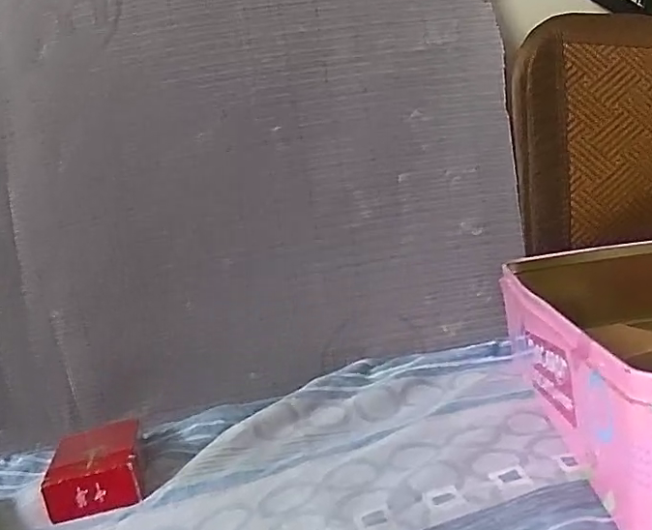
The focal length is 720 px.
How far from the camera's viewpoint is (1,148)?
0.441 m

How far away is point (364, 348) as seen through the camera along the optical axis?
1.607 ft

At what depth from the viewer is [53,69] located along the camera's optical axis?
440 millimetres

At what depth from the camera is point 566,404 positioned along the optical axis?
301 mm

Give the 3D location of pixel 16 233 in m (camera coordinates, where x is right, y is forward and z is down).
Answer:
(-0.205, 0.449, -0.030)

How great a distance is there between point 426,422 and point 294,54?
0.254 m

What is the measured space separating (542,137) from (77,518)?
14.82 inches

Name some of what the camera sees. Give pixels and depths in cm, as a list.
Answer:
- patterned sheet (430, 515): 26.8 cm
- grey mat (72, 119): 44.7 cm
- red box (91, 473): 34.3 cm

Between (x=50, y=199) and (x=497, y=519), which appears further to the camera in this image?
(x=50, y=199)

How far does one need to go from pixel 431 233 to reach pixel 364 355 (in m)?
0.095

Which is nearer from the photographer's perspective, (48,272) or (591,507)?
(591,507)

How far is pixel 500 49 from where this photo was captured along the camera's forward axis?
478mm

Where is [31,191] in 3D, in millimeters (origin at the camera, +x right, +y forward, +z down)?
(-194, 448, -57)

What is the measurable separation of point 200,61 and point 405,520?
0.322 m

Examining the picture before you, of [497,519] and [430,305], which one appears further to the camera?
[430,305]

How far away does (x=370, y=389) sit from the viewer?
0.436 m

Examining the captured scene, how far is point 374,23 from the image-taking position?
1.543 feet

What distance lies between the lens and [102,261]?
460 mm
